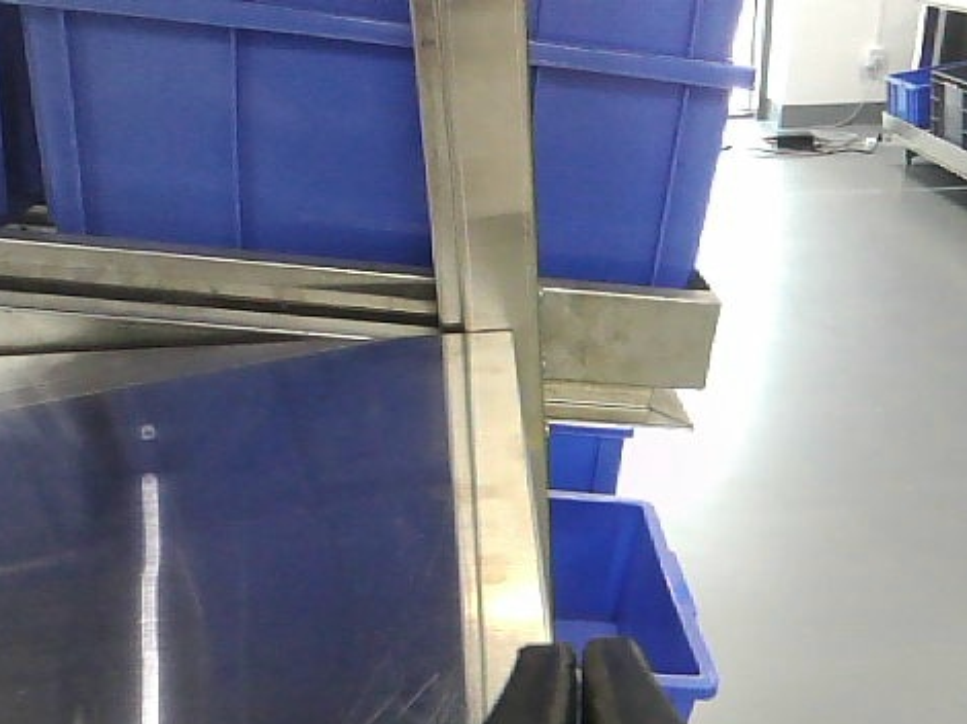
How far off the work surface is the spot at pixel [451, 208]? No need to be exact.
3 inches
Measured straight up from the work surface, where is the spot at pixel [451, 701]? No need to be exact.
0 inches
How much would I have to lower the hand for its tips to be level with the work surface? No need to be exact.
6 inches
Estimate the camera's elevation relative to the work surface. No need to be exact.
9 inches
